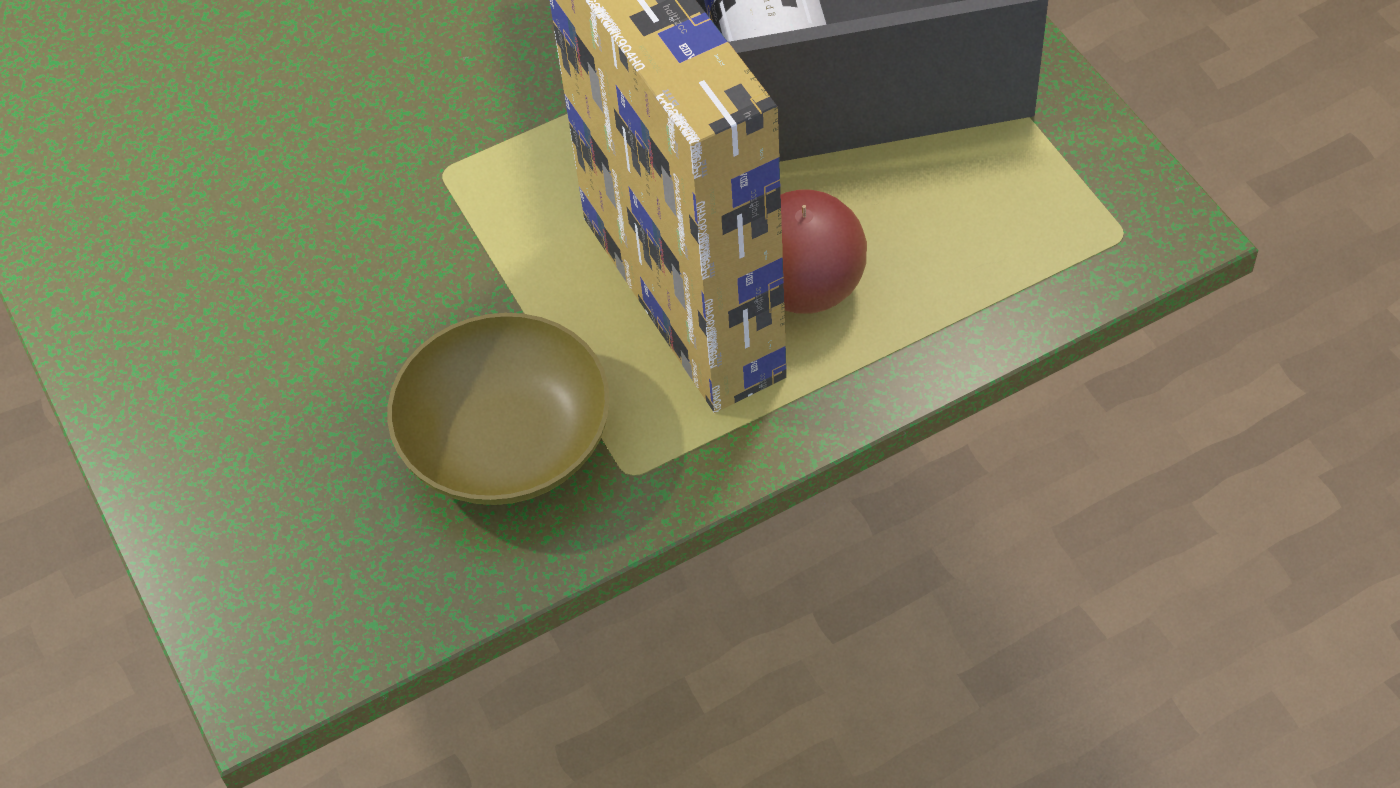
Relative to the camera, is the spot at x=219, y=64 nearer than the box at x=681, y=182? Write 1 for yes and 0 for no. 0
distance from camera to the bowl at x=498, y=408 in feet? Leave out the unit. 4.6
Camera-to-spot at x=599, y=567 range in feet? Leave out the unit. 4.4
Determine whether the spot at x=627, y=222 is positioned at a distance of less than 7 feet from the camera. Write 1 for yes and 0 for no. 1
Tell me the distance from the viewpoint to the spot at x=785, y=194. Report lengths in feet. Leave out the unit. 4.7
